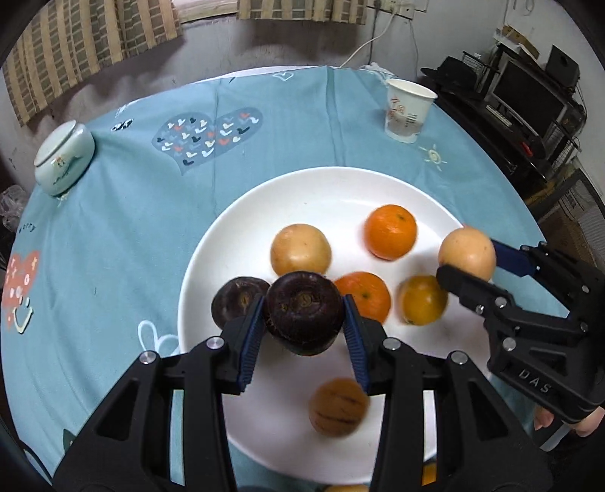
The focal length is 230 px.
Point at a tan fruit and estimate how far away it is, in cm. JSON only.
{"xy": [300, 249], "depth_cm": 16.1}
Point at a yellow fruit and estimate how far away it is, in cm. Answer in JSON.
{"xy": [423, 300], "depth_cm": 14.4}
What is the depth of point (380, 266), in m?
0.19
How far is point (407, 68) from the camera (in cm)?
84.6
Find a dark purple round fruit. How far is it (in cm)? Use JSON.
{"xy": [302, 318], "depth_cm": 10.3}
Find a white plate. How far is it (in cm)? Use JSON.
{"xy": [321, 197], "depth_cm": 21.0}
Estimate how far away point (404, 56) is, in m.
0.78
